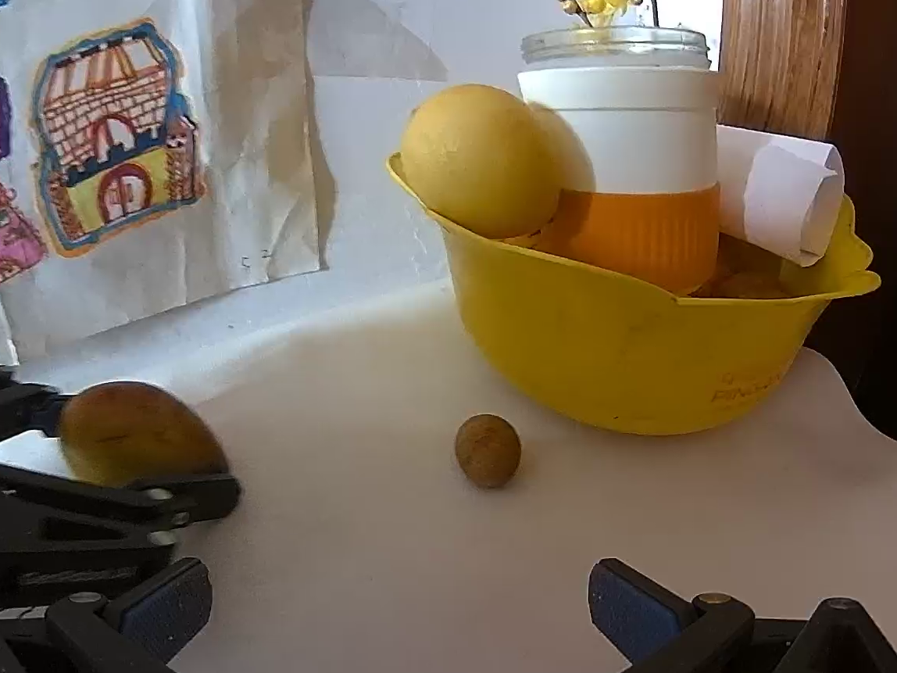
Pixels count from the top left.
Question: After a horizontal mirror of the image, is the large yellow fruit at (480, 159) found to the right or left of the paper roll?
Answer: right

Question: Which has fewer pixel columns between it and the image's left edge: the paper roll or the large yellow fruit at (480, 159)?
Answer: the large yellow fruit

